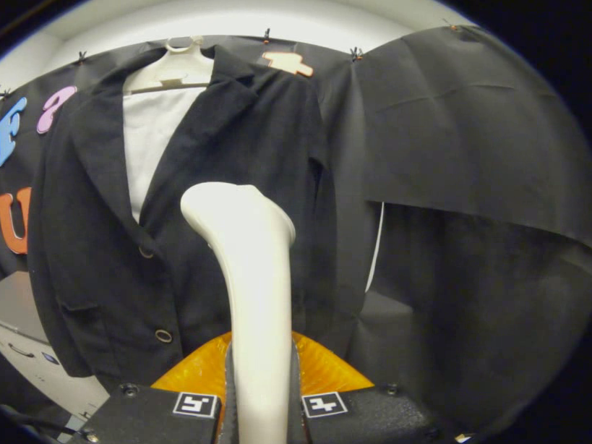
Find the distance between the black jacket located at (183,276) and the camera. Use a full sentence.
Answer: The camera's distance to the black jacket located at (183,276) comes out to 22.7 cm.
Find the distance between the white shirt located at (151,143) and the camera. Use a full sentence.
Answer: The camera's distance to the white shirt located at (151,143) comes out to 21.5 cm.
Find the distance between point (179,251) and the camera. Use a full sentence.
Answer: The camera's distance to point (179,251) comes out to 22.7 cm.
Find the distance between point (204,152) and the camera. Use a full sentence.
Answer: The camera's distance to point (204,152) comes out to 22.7 cm.
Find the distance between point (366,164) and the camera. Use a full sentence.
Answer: The camera's distance to point (366,164) comes out to 77.5 cm.
